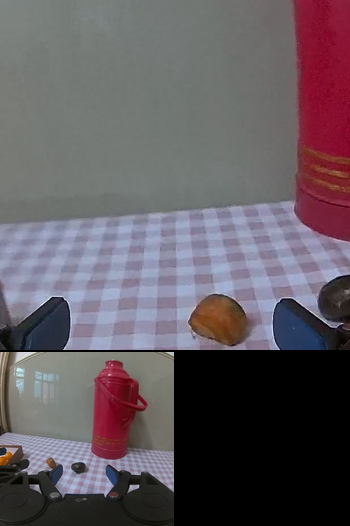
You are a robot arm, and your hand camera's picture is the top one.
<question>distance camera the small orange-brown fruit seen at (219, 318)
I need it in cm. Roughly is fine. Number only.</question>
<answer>25</answer>
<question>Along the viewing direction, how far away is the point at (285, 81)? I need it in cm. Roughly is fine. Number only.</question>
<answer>46</answer>
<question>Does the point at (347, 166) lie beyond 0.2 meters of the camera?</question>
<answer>Yes.</answer>
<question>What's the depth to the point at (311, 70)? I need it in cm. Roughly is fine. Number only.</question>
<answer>36</answer>
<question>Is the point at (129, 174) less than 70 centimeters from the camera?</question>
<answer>Yes.</answer>
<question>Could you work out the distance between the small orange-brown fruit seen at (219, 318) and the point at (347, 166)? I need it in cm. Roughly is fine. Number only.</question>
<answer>19</answer>
